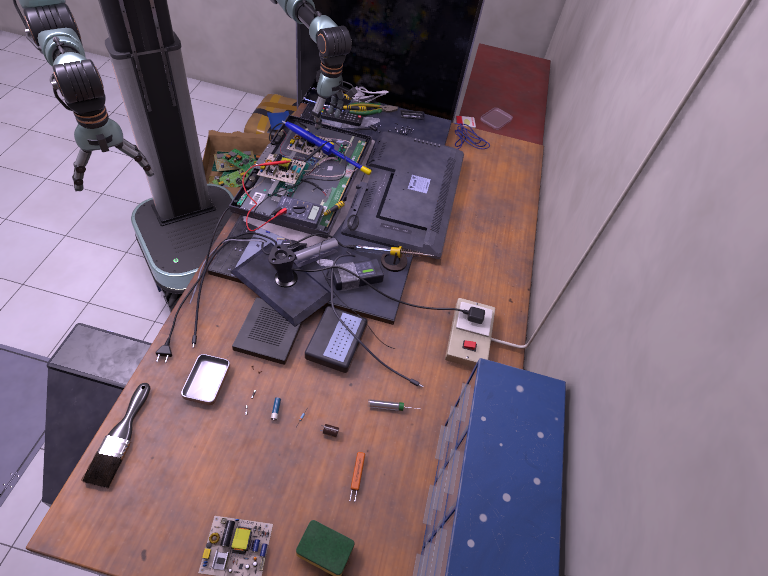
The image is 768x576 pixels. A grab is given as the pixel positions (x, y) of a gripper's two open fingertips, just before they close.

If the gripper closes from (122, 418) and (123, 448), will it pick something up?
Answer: No

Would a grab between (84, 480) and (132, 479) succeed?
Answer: No

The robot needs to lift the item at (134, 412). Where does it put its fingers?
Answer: [[107, 429], [138, 436]]

